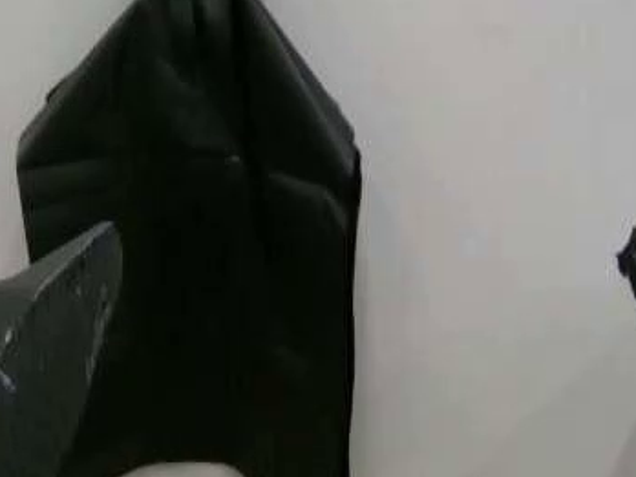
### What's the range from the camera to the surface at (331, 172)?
45.3 cm or so.

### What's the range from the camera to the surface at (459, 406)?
58.4 cm or so.

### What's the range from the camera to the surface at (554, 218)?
54.3 cm or so.

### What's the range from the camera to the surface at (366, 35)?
51.1 cm or so.

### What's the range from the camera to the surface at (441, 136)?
52.8 cm or so.

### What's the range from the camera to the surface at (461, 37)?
51.0 cm or so.

